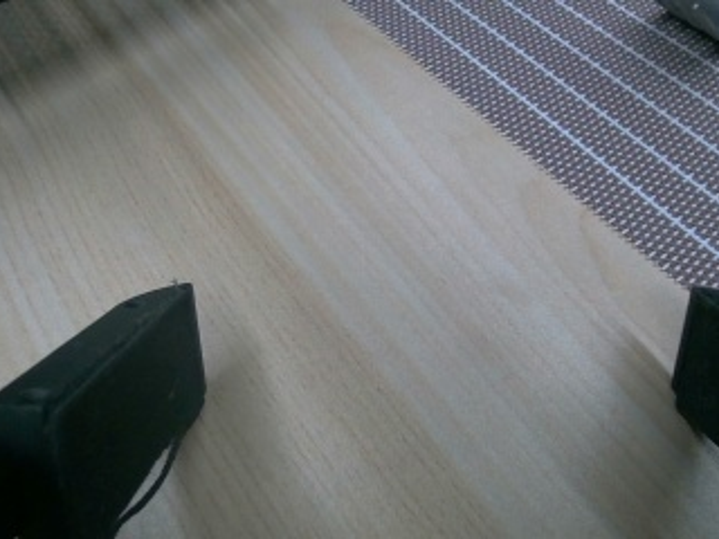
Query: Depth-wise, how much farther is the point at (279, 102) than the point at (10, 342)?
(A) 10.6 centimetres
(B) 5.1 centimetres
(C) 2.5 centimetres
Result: C
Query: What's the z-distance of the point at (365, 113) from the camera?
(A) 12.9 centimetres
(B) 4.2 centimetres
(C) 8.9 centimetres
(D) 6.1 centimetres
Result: A
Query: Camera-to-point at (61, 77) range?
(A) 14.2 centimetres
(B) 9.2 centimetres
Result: A
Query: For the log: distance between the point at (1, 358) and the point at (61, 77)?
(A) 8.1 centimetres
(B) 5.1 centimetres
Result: A
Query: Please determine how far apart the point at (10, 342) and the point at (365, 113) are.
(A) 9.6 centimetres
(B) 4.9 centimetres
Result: A
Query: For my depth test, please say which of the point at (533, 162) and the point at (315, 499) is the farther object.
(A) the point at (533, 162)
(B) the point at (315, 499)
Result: A
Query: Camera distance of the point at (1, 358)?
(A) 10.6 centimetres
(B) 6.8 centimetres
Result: A
